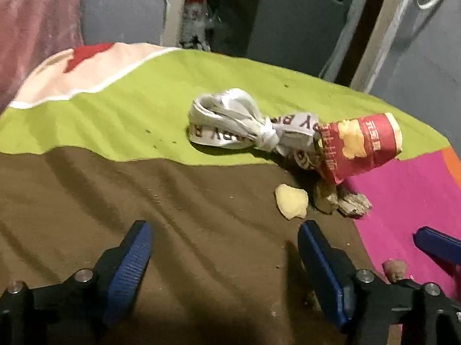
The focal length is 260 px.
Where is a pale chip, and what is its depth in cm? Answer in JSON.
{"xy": [291, 201], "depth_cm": 15.1}
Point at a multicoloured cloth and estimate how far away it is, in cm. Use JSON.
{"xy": [122, 195], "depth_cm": 13.0}
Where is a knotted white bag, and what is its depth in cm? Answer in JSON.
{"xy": [234, 123], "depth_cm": 16.1}
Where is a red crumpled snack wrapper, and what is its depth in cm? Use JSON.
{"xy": [359, 144], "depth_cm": 13.0}
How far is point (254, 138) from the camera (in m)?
0.169
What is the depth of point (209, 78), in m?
0.239
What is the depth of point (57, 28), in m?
0.310
